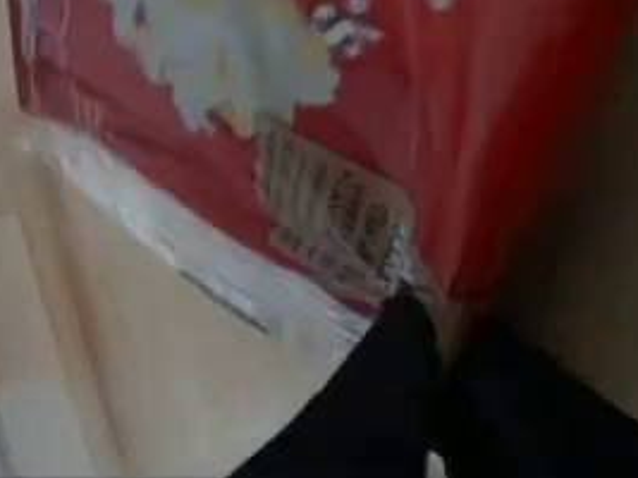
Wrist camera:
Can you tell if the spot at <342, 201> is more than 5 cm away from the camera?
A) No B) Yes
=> B) Yes
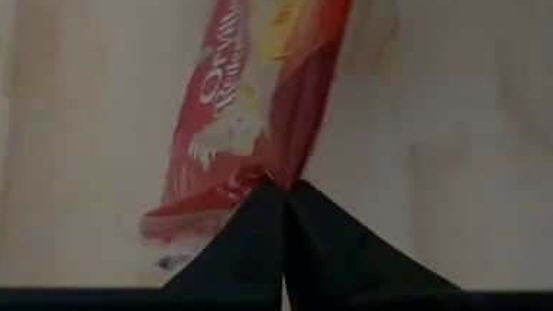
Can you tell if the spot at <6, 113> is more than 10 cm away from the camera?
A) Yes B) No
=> A) Yes
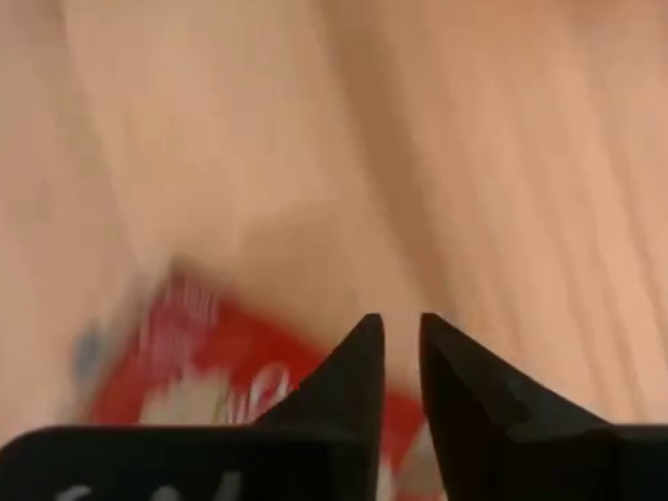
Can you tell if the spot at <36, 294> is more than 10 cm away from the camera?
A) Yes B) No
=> A) Yes
